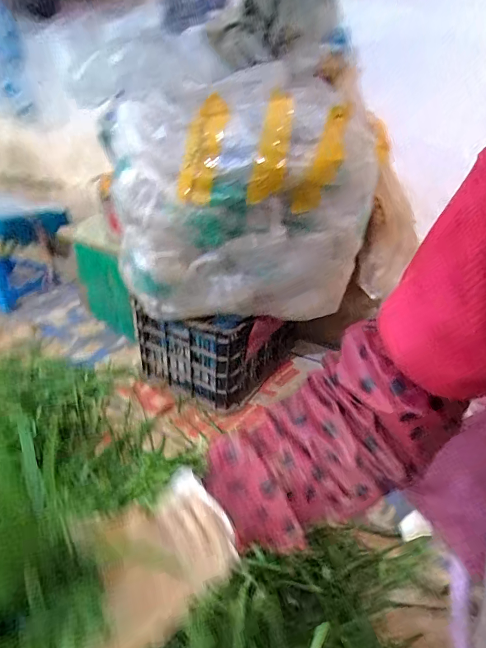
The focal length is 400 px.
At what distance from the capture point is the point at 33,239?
125.8 cm

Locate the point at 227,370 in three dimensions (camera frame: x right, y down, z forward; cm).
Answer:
(-3.5, 10.4, 91.5)

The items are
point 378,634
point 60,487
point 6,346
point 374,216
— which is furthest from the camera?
point 6,346

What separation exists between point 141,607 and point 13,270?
1.413 m

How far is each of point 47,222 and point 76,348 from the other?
0.399 m

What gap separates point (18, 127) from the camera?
4.071 ft

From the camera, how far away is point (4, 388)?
2.957ft

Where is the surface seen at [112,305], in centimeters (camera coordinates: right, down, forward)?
(-39.1, -5.6, 121.5)

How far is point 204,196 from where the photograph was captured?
0.681 metres

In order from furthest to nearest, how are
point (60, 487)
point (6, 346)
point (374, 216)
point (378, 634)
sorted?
point (6, 346) > point (374, 216) > point (60, 487) > point (378, 634)

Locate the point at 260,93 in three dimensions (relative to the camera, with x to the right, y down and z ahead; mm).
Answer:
(29, -389, 684)

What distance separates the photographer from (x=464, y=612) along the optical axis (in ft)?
2.045

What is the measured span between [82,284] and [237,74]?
80.0 centimetres

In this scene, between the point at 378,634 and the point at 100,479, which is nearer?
the point at 378,634

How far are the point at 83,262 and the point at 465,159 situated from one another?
3.451ft

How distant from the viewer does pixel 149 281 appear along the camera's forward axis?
2.605 ft

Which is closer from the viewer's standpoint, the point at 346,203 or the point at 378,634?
the point at 378,634

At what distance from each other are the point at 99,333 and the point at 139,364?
0.765 feet

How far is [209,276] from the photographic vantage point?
0.774 m

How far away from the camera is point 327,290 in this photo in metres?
0.899

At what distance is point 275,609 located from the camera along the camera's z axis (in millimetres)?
549

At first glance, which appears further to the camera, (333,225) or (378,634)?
(333,225)

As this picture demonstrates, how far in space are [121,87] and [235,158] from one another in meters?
0.274
